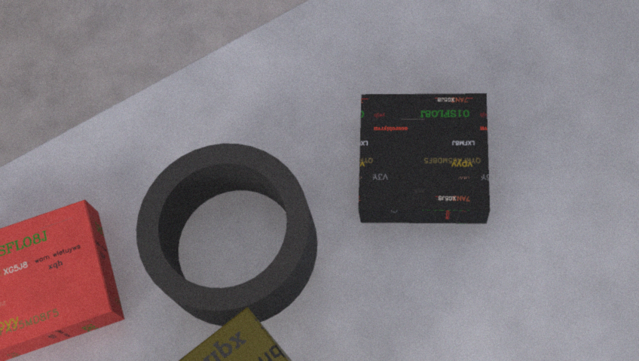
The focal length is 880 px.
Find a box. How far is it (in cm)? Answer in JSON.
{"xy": [423, 159], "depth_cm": 53.3}
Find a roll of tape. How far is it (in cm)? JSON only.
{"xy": [208, 183], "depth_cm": 54.6}
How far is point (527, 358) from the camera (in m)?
0.513
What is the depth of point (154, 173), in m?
0.578
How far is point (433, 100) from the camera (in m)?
0.546
